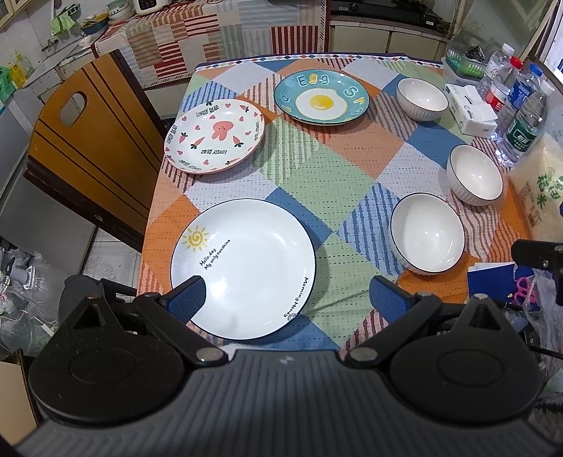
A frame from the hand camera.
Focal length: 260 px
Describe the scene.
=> A table with a colorful patchwork cloth holds several plates and white bowls, with bottles grouped at the right edge. A wooden chair stands to the left, and the dark gripper is visible along the bottom. Counters and cabinets can be seen in the background.
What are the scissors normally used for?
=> Scissors are normally used for cutting things such as paper or packaging.
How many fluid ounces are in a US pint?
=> There are 16 US fluid ounces in a US pint.
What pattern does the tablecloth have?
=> It has a patchwork pattern of colorful patches, some of them striped.
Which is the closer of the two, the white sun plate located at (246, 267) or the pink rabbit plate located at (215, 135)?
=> It's the white sun plate.
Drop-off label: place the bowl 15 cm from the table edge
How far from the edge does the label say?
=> The label says 15 cm.
